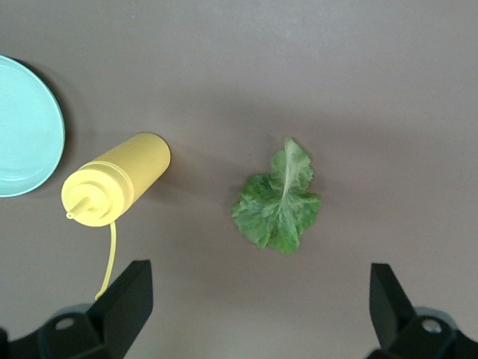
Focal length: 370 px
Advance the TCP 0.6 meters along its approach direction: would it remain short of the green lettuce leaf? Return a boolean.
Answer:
False
